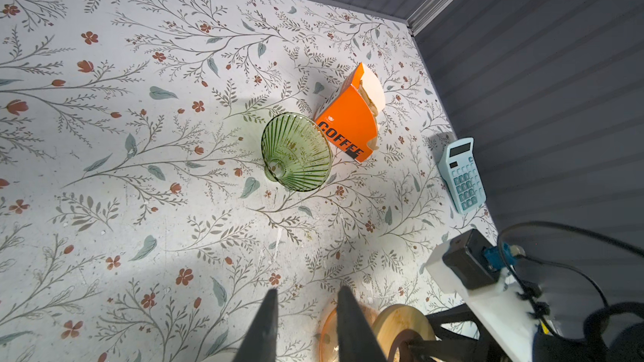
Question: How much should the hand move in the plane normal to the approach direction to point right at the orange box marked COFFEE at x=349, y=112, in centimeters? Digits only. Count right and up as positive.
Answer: +6.6, -2.8

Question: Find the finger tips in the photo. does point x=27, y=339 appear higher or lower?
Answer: lower

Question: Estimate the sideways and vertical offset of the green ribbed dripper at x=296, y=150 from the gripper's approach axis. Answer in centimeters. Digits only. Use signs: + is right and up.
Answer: -1.2, -6.6

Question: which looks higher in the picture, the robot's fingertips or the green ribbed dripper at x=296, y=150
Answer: the green ribbed dripper at x=296, y=150

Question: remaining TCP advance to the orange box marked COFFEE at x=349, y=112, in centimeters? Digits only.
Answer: 30.4

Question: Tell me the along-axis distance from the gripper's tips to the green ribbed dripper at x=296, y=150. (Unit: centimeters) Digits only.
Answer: 26.3

